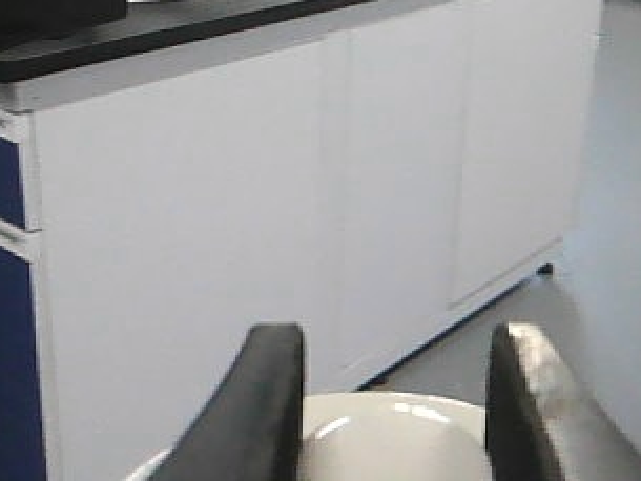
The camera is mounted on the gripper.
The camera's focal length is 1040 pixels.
> What's the distance from my viewpoint to the surface at (122, 276)? Report lengths in m.
1.41 meters.
> What's the distance from my viewpoint to the surface at (110, 47)? Report lengths in m.
1.26 meters.
> What's the distance from my viewpoint to the surface at (257, 36)? Report lengths in m.
1.45 meters.
> What's the distance from my viewpoint to the surface at (196, 381)? Report lengths in m.
1.59 meters.
